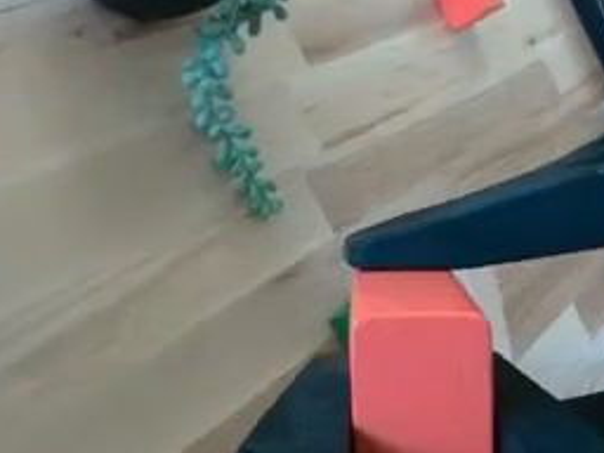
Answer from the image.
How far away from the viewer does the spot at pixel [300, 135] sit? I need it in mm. 427
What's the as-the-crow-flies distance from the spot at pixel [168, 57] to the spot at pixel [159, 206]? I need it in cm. 7.9
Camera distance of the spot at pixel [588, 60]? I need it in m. 0.649
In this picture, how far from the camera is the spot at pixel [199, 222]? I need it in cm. 37.2
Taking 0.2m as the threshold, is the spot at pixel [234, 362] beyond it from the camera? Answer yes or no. Yes.
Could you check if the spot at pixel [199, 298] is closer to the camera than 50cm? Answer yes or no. Yes.
